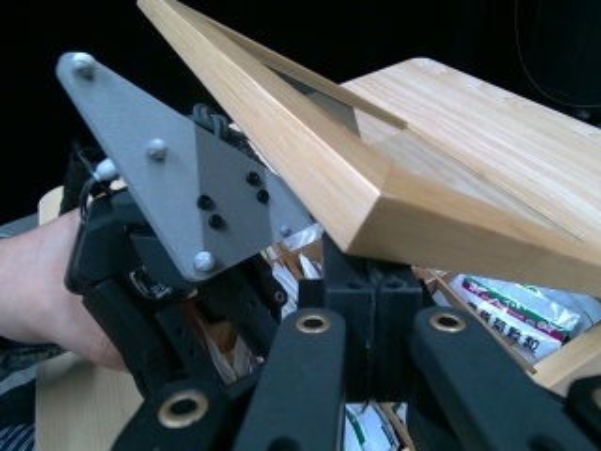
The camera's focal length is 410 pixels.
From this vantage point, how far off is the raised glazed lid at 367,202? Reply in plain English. 77 mm or so.
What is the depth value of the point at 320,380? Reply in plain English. Roughly 58 mm from the viewpoint.
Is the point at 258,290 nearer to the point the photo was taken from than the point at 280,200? No.
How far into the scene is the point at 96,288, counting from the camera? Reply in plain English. Roughly 152 mm from the viewpoint.
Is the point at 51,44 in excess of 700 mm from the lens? Yes.
